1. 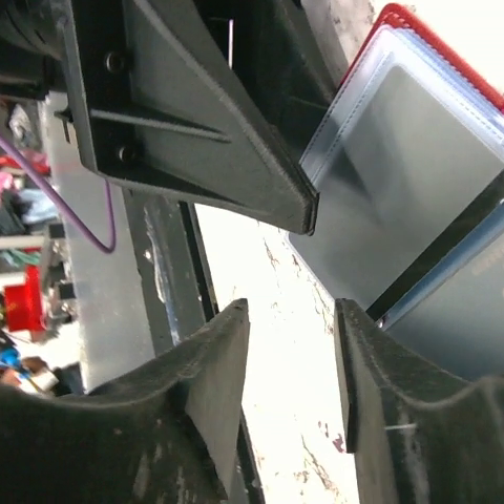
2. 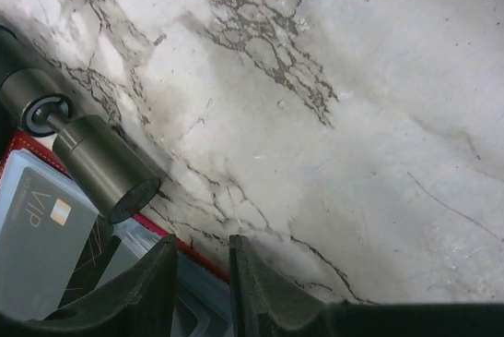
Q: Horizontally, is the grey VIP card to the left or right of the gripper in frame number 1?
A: right
